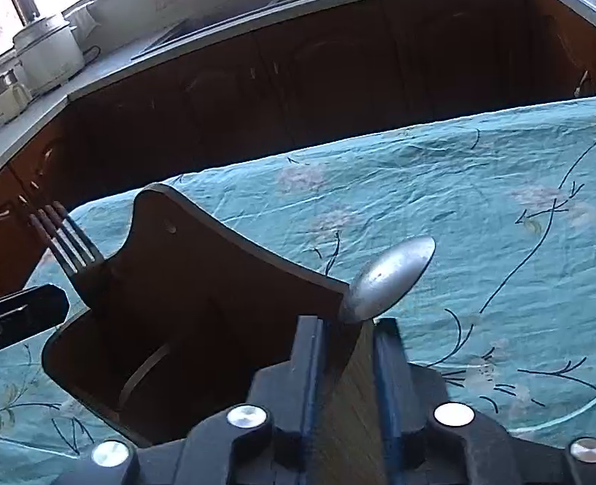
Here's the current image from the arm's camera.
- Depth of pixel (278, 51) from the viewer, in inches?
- I'd say 44.9 in.
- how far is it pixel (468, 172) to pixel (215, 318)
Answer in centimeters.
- ~30.2 cm
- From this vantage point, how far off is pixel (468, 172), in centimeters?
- It's 39.2 cm away.
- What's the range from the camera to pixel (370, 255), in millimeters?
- It's about 364 mm away.
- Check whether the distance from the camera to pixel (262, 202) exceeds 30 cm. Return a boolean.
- true
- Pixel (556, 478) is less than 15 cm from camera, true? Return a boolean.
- true
